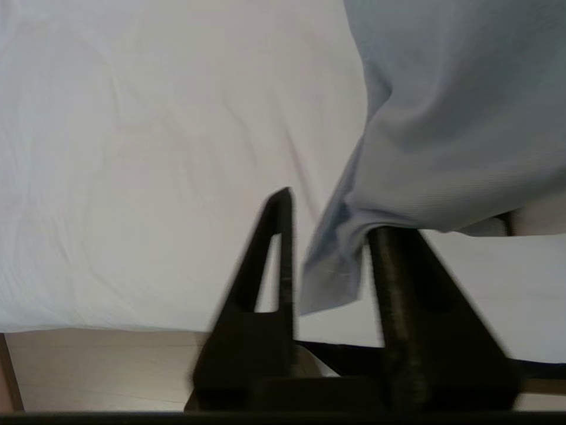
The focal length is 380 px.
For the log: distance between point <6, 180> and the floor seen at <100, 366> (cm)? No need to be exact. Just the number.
144
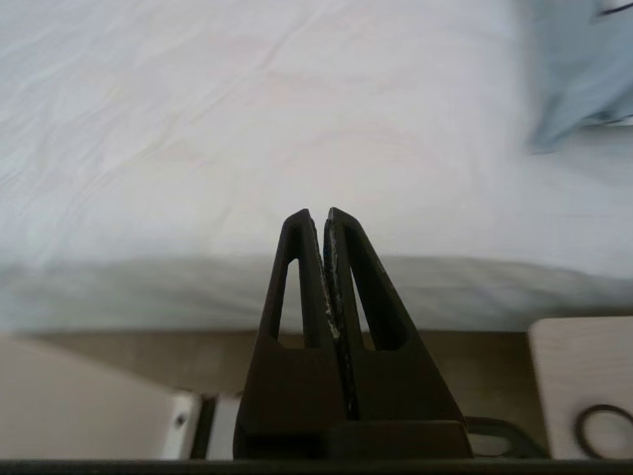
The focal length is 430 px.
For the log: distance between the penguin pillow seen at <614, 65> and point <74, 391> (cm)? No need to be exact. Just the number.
54
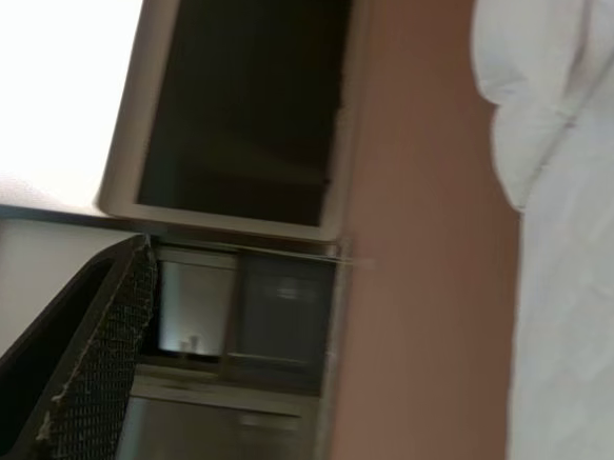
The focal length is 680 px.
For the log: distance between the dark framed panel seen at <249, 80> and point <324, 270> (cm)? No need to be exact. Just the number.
85
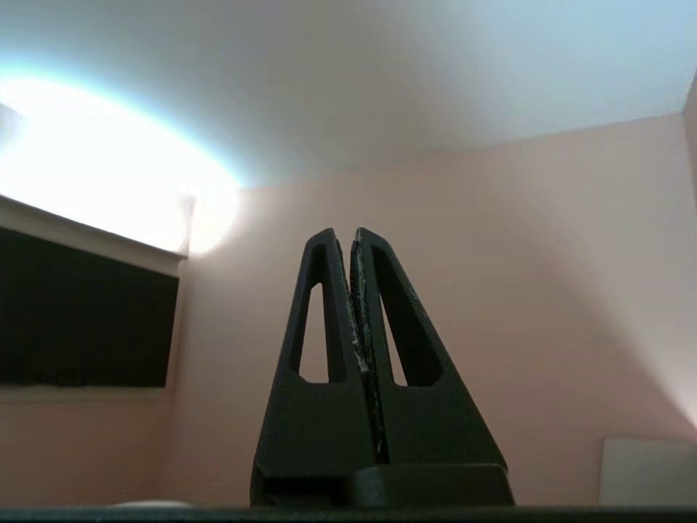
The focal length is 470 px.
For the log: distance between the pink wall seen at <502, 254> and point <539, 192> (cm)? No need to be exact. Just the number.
33
